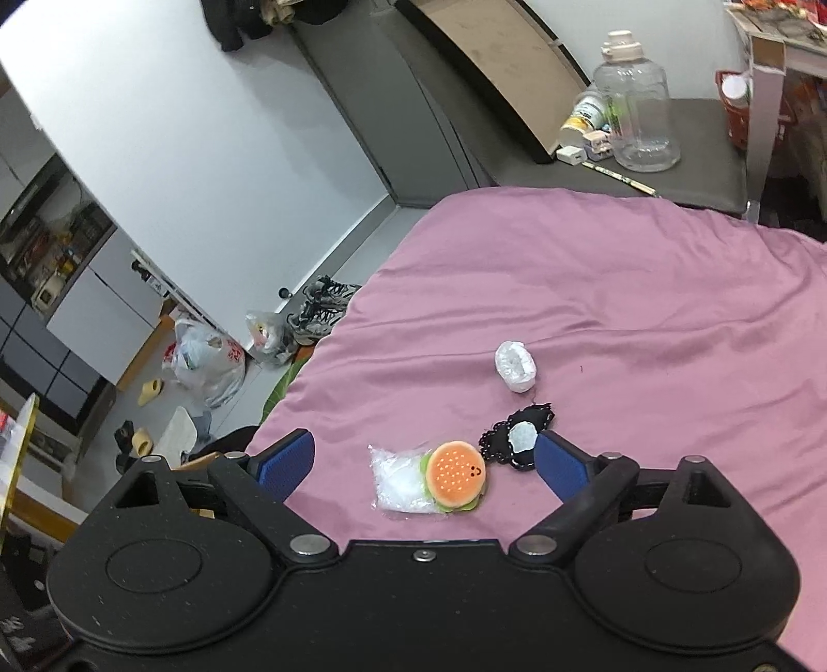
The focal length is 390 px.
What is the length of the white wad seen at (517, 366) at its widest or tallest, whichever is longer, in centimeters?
4.7 centimeters.

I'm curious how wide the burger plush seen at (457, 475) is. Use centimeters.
4.9 centimeters.

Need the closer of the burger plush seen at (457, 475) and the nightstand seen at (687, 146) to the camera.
The burger plush.

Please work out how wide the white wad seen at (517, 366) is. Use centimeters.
3.1 centimeters.

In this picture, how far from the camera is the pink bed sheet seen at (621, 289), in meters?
0.355 meters.

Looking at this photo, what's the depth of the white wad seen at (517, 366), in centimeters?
31.9 centimeters.

